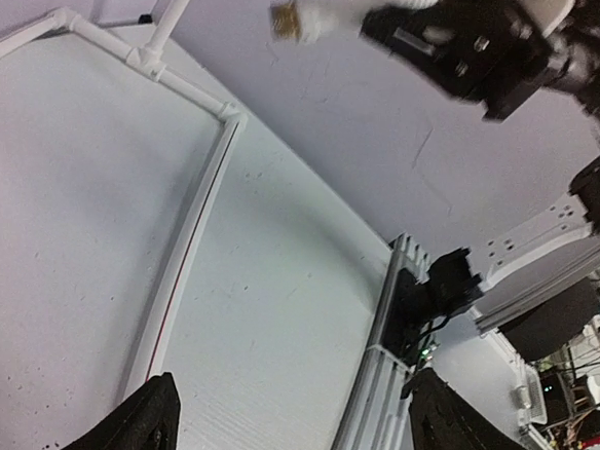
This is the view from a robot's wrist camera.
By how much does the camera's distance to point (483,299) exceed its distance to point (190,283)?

About 0.346 meters

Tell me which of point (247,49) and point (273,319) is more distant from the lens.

Point (247,49)

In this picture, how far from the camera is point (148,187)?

About 0.409 meters

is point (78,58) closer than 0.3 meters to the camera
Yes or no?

No

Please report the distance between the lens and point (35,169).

About 0.313 meters

